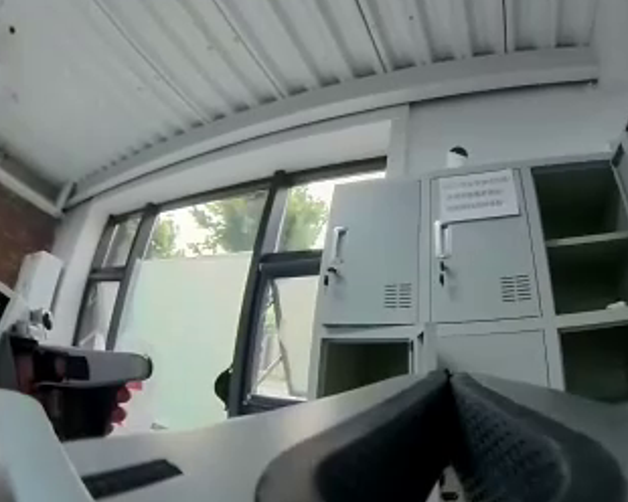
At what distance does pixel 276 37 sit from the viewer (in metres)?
1.631

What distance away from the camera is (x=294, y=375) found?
1.871 meters

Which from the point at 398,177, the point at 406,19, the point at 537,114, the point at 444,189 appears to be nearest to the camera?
the point at 444,189

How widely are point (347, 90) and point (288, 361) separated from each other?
5.471 ft

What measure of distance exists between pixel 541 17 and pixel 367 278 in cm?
159.7

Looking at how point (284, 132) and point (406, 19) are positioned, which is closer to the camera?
point (406, 19)

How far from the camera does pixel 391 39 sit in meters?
1.443

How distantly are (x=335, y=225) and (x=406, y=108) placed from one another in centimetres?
108.1

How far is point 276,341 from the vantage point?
6.516 ft

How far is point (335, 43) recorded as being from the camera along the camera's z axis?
156.9cm

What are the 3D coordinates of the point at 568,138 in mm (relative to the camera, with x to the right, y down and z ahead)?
(1136, -534, 1018)

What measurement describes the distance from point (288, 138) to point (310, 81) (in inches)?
15.38

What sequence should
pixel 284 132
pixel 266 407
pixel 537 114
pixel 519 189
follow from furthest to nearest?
pixel 284 132 > pixel 266 407 > pixel 537 114 > pixel 519 189

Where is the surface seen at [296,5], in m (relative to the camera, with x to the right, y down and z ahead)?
(-0.198, -1.270, 1.415)

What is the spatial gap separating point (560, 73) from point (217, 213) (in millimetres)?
2637

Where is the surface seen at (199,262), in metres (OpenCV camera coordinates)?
(-0.906, 0.092, 2.576)

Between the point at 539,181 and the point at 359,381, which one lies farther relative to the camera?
the point at 359,381

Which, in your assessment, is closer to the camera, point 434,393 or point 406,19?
point 434,393

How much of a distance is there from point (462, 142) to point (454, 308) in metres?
1.038

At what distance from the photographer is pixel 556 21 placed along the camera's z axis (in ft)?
3.181

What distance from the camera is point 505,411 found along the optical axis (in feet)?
0.223

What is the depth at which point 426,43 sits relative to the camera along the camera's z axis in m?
1.391

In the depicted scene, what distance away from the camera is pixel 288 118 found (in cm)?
194.2
